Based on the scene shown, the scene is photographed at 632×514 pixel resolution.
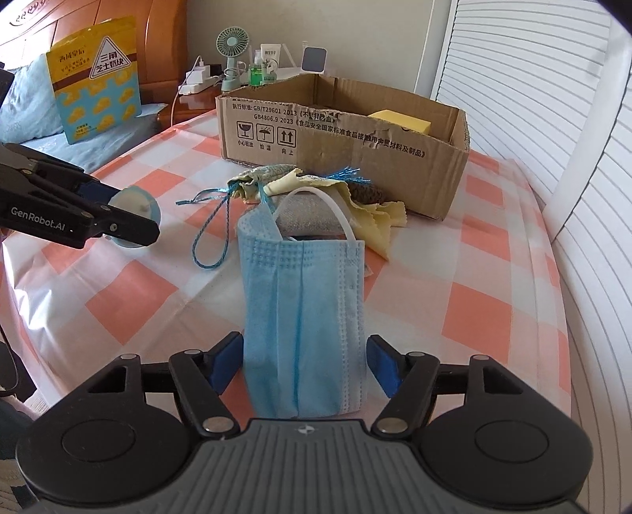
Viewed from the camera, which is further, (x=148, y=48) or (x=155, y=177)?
(x=148, y=48)

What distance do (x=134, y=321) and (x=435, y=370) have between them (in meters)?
0.173

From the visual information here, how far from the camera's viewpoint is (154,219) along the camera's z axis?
0.608 feet

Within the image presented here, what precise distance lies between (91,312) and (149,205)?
0.087m

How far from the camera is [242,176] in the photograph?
21.7cm

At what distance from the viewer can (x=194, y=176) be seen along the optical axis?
290 mm

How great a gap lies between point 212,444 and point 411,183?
245 millimetres

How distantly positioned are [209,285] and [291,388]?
100 millimetres

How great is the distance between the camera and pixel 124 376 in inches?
2.95

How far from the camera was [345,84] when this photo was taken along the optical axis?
0.409m

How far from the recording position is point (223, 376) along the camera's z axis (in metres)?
0.105

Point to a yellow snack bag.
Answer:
(94,79)

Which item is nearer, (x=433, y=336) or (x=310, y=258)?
(x=310, y=258)

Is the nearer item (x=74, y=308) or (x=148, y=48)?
(x=74, y=308)

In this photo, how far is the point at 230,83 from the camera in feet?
2.402

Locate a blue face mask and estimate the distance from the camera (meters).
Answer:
(304,316), 0.124 meters

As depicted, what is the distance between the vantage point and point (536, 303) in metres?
0.196

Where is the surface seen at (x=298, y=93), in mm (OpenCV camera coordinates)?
(-12, -276, 397)

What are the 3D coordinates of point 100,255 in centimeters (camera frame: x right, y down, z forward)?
(-17.2, -1.3, 20.3)
